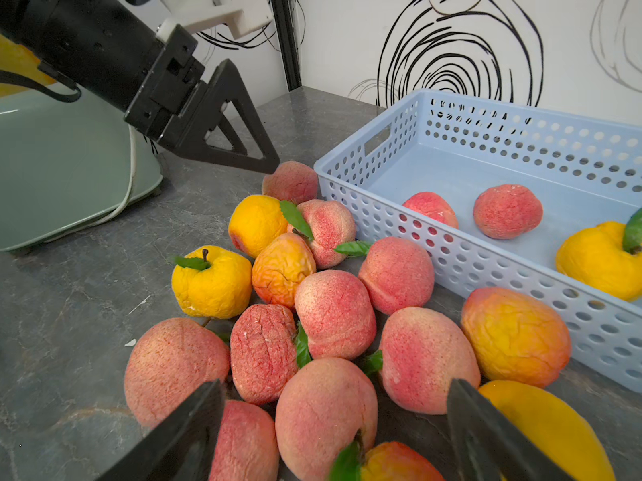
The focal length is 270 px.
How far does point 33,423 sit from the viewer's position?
0.808ft

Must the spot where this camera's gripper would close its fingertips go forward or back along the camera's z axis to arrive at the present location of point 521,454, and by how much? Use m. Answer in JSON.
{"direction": "back", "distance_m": 0.035}

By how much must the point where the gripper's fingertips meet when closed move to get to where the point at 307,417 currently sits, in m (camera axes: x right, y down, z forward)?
(-0.013, 0.046, 0.062)

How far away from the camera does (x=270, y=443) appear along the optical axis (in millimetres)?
177

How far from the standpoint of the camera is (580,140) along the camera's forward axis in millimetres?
310

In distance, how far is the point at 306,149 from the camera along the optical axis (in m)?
0.500

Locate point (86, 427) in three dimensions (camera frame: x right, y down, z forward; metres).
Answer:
(-0.196, 0.146, 0.237)

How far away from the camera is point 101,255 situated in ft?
1.244

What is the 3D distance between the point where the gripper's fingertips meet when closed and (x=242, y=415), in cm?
11.7

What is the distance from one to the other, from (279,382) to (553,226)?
0.337 m

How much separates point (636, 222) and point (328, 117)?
19.81 inches

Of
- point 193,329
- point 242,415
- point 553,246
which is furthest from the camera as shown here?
point 553,246

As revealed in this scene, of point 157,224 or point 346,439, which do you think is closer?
point 346,439

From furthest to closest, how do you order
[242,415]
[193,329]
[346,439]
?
[193,329] > [242,415] > [346,439]

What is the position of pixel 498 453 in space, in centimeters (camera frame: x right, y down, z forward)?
(4.5, 5.0, 6.6)

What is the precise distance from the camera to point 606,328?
0.177 metres

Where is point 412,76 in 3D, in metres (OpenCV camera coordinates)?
(0.190, -0.317, 0.545)

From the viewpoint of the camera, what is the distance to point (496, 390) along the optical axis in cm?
16.7

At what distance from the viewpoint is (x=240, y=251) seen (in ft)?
1.135

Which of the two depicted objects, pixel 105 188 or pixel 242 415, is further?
pixel 105 188

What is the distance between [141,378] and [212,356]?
1.76 inches

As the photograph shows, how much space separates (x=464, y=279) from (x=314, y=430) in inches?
6.90

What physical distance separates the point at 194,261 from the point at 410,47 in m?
0.544

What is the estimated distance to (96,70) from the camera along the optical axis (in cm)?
17.3

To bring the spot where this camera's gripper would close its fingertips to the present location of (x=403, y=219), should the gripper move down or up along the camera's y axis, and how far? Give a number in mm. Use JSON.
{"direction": "up", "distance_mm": 69}

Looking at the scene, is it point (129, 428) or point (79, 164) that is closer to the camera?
point (129, 428)

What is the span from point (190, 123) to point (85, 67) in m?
0.068
